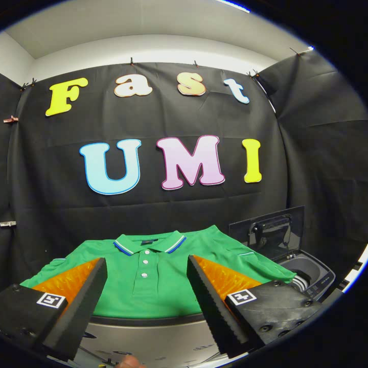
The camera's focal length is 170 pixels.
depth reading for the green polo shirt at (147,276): 21 cm.
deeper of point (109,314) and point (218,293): Point (109,314).
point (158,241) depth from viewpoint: 36 cm.
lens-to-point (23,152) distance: 62 cm.
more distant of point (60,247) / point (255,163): Point (255,163).
